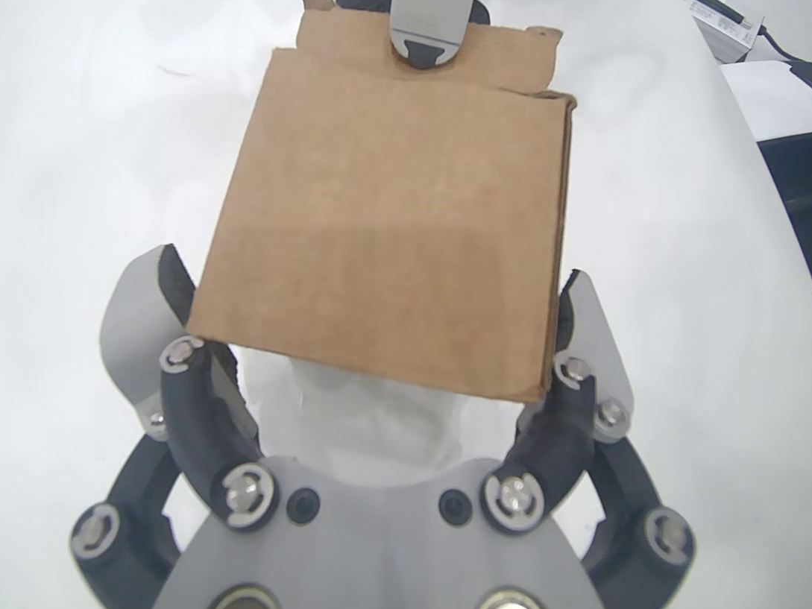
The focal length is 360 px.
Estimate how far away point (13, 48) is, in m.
0.197
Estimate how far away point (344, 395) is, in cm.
14.9
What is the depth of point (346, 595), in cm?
4.7
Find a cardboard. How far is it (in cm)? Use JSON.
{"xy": [390, 228], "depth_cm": 8.6}
